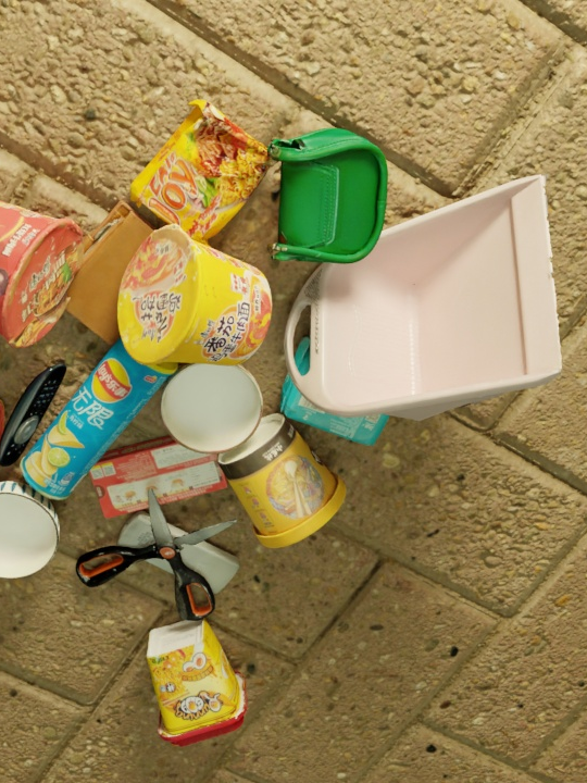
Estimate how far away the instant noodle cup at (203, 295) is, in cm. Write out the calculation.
Opposite edges: (117, 296), (272, 297)
Physical size ≈ 15.8 cm
Size in pixels = √((272 - 117)² + (297 - 296)²) = 155 px
Focal length ≈ 1000 px
Distance from the camera = focal length × physical size / size in pixels = 1000 × 15.8 / 155 = 101.9 cm
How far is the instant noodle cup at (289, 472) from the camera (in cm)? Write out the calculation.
Opposite edges: (240, 444), (316, 531)
Physical size ≈ 13.2 cm
Size in pixels = √((316 - 240)² + (531 - 444)²) = 116 px
Distance from the camera = focal length × physical size / size in pixels = 1000 × 13.2 / 116 = 113.8 cm
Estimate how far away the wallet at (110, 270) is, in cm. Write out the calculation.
Opposite edges: (127, 203), (88, 328)
Physical size ≈ 14.0 cm
Size in pixels = √((127 - 88)² + (328 - 203)²) = 131 px
Distance from the camera = focal length × physical size / size in pixels = 1000 × 14.0 / 131 = 106.9 cm
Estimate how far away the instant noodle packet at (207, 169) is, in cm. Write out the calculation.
Opposite edges: (235, 123), (163, 222)
Physical size ≈ 12.5 cm
Size in pixels = √((235 - 163)² + (222 - 123)²) = 122 px
Distance from the camera = focal length × physical size / size in pixels = 1000 × 12.5 / 122 = 102.5 cm
